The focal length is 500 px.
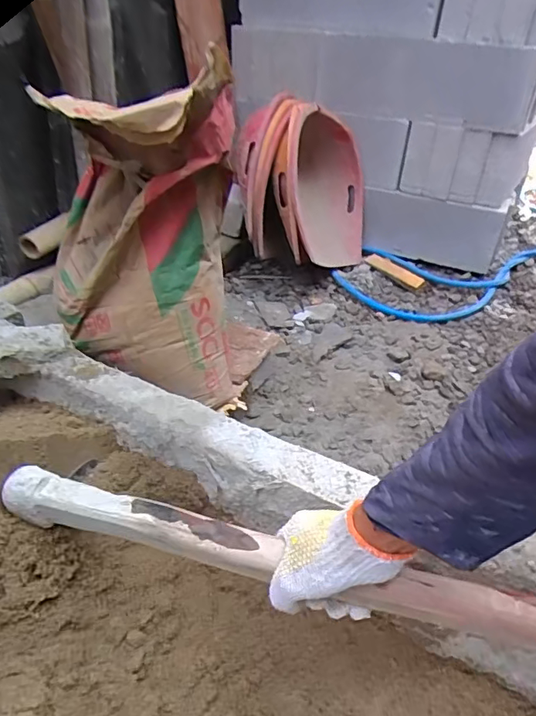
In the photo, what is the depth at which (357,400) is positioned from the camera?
1.065 metres

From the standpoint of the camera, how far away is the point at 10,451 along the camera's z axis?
21.91 inches

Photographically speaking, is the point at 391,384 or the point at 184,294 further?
the point at 391,384

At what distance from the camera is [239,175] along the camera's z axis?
4.410 feet

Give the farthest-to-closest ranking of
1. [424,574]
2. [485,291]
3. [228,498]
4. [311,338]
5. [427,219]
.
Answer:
[427,219] > [485,291] > [311,338] > [228,498] > [424,574]

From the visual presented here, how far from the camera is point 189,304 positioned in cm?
79.6

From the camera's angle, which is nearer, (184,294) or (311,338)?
(184,294)

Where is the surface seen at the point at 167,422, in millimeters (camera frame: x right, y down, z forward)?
(-123, 78, 613)

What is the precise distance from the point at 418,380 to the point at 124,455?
705mm

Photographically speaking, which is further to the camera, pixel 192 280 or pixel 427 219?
pixel 427 219

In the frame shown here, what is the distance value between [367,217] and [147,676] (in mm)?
1347

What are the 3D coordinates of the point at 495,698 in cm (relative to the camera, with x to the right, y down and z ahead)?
(23.7, 35.5, 52.5)

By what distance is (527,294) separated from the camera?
4.694 feet

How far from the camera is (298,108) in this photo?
1261 mm

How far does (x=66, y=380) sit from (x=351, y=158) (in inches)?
44.33

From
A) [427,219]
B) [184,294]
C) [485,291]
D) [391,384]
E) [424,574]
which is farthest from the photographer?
[427,219]

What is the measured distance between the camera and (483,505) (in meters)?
0.326

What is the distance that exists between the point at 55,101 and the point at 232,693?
2.530 ft

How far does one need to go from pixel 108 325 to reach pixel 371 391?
0.575 m

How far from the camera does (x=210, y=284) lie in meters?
0.831

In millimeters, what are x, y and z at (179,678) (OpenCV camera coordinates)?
(-99, 358, 563)

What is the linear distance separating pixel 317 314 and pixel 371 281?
10.76 inches

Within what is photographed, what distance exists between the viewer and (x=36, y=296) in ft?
3.995
